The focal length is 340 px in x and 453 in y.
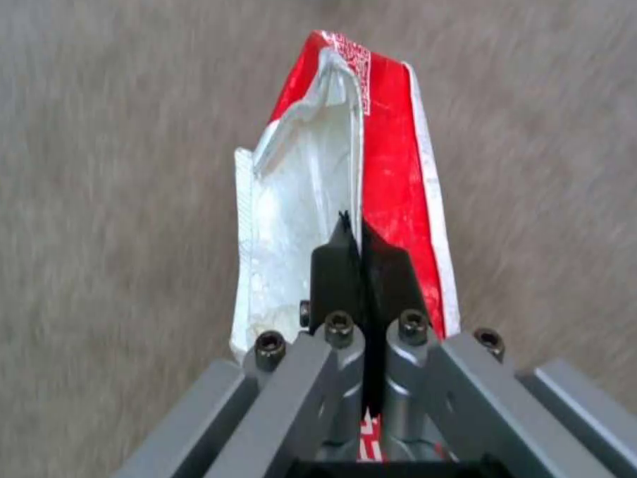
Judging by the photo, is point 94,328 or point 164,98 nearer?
point 94,328

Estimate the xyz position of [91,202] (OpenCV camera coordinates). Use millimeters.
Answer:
(-138, -17, 209)

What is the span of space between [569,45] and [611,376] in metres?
0.205

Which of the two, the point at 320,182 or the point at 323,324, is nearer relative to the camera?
the point at 323,324

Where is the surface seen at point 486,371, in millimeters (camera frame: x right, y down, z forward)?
(37, 22, 74)

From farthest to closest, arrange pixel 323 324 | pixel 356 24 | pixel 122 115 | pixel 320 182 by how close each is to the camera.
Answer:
1. pixel 356 24
2. pixel 122 115
3. pixel 320 182
4. pixel 323 324

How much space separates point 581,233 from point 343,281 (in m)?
0.224

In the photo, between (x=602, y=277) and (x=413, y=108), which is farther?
(x=602, y=277)

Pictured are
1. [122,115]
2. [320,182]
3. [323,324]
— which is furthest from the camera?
[122,115]

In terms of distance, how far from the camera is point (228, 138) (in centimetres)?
23.0

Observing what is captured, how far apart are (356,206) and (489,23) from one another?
0.235 meters

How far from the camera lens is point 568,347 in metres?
0.219

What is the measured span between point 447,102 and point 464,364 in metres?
0.217

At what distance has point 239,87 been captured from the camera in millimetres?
241

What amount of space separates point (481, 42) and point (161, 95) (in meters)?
0.249

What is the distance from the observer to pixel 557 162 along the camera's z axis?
255mm

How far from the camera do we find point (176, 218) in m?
0.212

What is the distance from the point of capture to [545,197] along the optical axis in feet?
0.808

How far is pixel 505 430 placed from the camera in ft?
0.210

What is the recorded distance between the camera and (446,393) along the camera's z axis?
80 mm

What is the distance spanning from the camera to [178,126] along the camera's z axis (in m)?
0.228

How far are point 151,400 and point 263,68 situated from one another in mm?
177

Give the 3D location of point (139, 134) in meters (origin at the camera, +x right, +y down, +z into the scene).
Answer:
(-0.117, -0.051, 0.224)
